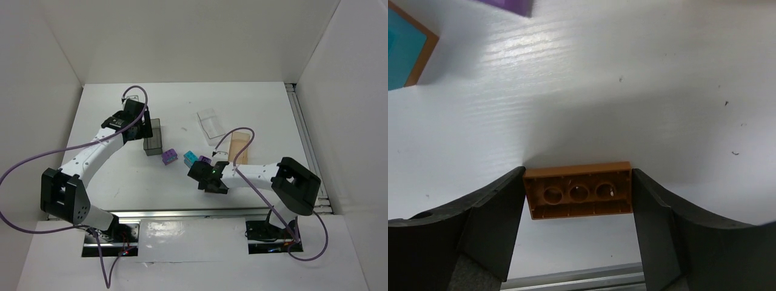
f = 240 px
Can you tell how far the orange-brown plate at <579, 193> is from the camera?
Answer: about 0.144 m
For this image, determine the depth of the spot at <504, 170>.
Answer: about 0.149 m
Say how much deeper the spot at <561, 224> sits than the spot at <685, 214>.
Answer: about 0.086 m
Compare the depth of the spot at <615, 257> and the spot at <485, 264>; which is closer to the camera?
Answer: the spot at <485, 264>
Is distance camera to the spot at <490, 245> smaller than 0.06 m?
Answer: no
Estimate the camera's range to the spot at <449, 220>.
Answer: about 0.069 m
